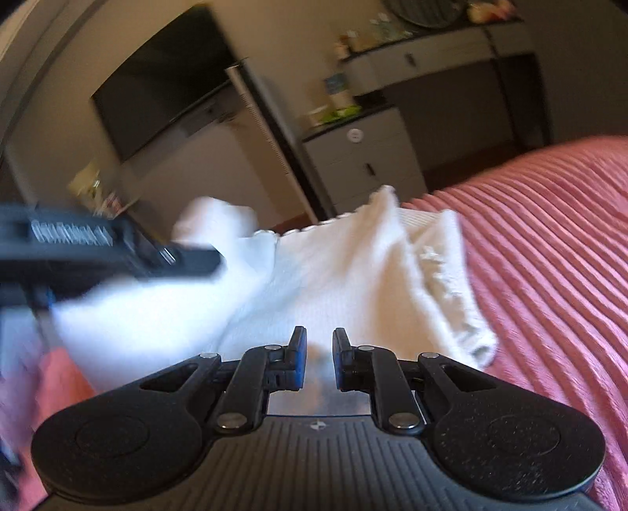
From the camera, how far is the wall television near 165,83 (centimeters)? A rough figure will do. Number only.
123
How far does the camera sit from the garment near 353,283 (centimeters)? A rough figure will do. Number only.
22
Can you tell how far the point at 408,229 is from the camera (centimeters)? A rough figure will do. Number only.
24
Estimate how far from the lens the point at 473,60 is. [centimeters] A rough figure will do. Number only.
82
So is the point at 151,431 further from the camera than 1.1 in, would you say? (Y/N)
Y
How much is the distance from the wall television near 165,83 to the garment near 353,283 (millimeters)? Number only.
1692
